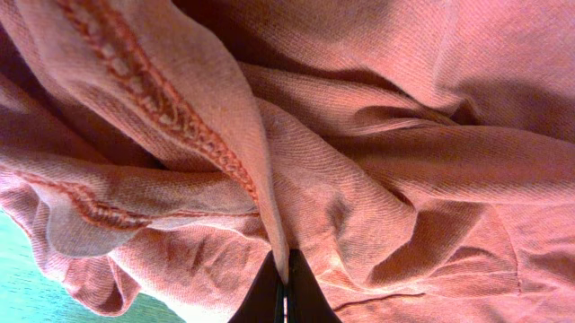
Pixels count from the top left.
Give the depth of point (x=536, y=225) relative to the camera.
11.1 cm
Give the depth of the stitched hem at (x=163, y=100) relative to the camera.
6.8 cm
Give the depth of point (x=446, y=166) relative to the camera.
8.9 cm
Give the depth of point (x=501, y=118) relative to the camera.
9.1 cm
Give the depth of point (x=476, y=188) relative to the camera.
8.7 cm
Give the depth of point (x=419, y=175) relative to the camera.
8.9 cm
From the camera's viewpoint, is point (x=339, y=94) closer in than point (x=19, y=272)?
yes
